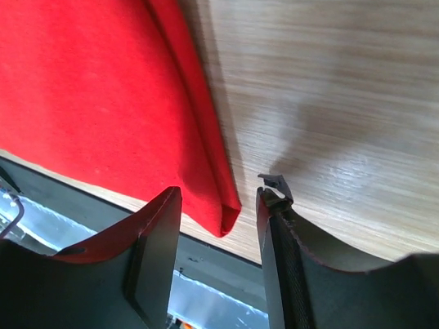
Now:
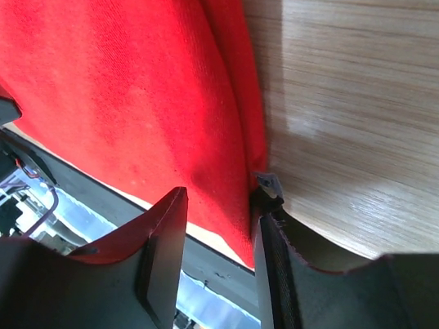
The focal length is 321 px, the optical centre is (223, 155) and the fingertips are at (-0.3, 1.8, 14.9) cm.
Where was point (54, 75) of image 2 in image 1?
[6, 70]
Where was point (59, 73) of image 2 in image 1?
[10, 67]
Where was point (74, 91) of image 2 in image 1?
[28, 83]
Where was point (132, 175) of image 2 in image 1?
[95, 163]
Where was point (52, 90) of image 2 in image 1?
[5, 85]
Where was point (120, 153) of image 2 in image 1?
[80, 143]
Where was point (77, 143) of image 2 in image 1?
[36, 137]
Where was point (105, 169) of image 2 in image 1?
[68, 161]
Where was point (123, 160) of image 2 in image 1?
[84, 149]
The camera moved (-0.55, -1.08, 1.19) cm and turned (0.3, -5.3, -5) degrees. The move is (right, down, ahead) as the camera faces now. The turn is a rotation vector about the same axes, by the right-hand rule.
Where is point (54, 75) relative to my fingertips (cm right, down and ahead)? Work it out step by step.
Match in image 1: (6, 70)
Lens distortion: small
Without the rotation = (6, 70) rotated by (-0.3, 5.3, 5) degrees = (55, 60)
Disparity in y = 60 - 75 = -15 px
Pixels from centre = 60 - 155 = -95 px
Depth = (focal length * move down - pixels from centre * move ahead) / disparity = (321 * (-1.08) - (-95) * 1.19) / (-15) = (-346.68 - (-113.05)) / (-15) = -233.63 / (-15) = 15.6 cm
Right of the camera = (x - centre x) * depth / focal length = (54 - 223) * 15.6 / 321 = -8.2 cm
Down from the camera = (y - centre y) * depth / focal length = (75 - 155) * 15.6 / 321 = -3.9 cm
Offset = (right, down, depth) - fingertips = (-8.2, -3.9, 15.6) - (-0.3, 1.8, 14.9) = (-7.9, -5.7, 0.7) cm
Between the fingers? no
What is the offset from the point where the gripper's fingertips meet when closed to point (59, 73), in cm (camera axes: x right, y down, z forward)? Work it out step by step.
Match in image 1: (10, 67)
Lens distortion: small, but there's too little parallax to triangulate reliably
Depth by eye ≈ 14.3 cm
Right of the camera = (x - centre x) * depth / focal length = (59 - 223) * 14.3 / 321 = -7.3 cm
Down from the camera = (y - centre y) * depth / focal length = (73 - 155) * 14.3 / 321 = -3.7 cm
Offset = (right, down, depth) - fingertips = (-7.3, -3.7, 14.3) - (-0.3, 1.8, 14.9) = (-7.0, -5.5, -0.6) cm
Between the fingers? no
